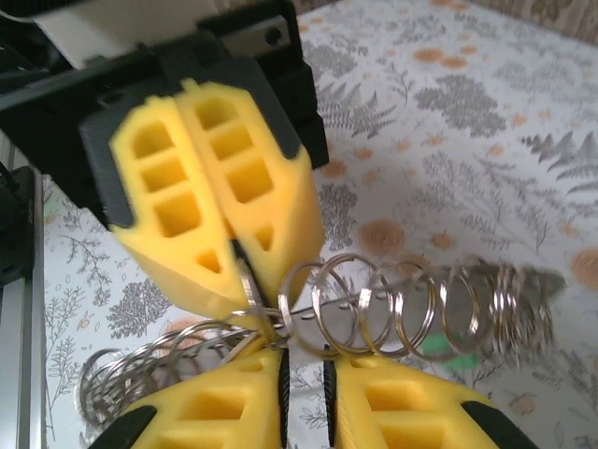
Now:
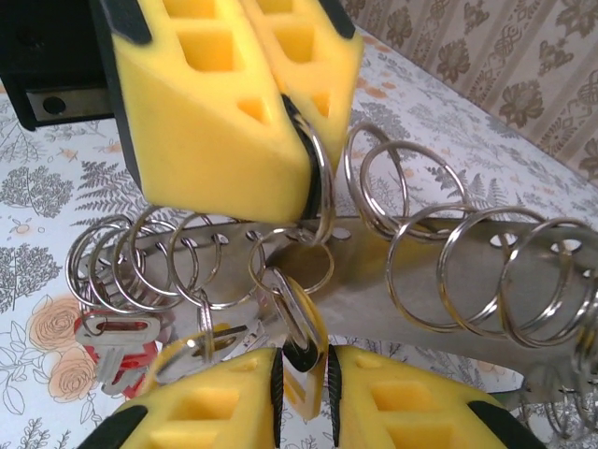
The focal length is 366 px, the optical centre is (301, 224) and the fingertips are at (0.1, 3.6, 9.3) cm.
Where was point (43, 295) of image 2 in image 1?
[165, 320]
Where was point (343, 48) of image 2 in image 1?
[287, 171]
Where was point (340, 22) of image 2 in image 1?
[286, 141]
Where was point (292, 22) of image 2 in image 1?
[241, 162]
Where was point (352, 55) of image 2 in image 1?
[296, 177]
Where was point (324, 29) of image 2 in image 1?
[271, 155]
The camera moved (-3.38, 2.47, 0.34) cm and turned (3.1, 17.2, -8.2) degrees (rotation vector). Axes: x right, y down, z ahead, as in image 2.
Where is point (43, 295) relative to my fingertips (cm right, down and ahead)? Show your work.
Match in image 1: (165, 320)
Lens distortion: small
Without the rotation = (165, 320) rotated by (-3.1, -17.2, 8.2) degrees = (-2, 328)
Parallax in x = -2 - 43 = -45 px
Pixels from centre = -2 - 301 = -303 px
Depth = (focal length * move right - pixels from centre * move ahead) / parallax = (366 * (-3.38) - (-303) * 0.34) / (-45) = (-1237.08 - (-103.02)) / (-45) = -1134.06 / (-45) = 25.2 cm
Right of the camera ~ -18.0 cm
Down from the camera ~ 5.0 cm
Offset = (right, down, depth) - fingertips = (-18.0, 5.0, 25.2) - (0.1, 3.6, 9.3) = (-18.1, 1.4, 15.9) cm
Would closing now pinch that exact spot? no
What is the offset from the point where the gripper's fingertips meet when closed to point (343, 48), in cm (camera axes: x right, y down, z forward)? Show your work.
Match in image 1: (287, 171)
Lens distortion: small
Without the rotation = (287, 171) rotated by (-3.1, -17.2, 8.2) degrees = (180, 179)
Parallax in x = 180 - 343 = -163 px
Pixels from centre = 180 - 301 = -121 px
Depth = (focal length * move right - pixels from centre * move ahead) / parallax = (366 * (-3.38) - (-121) * 0.34) / (-163) = (-1237.08 - (-41.14)) / (-163) = -1195.94 / (-163) = 7.3 cm
Right of the camera = (x - centre x) * depth / focal length = (343 - 301) * 7.3 / 366 = 0.8 cm
Down from the camera = (y - centre y) * depth / focal length = (48 - 224) * 7.3 / 366 = -3.5 cm
Offset = (right, down, depth) - fingertips = (0.8, -3.5, 7.3) - (0.1, 3.6, 9.3) = (0.7, -7.1, -2.0) cm
Would closing now pinch that exact spot? no
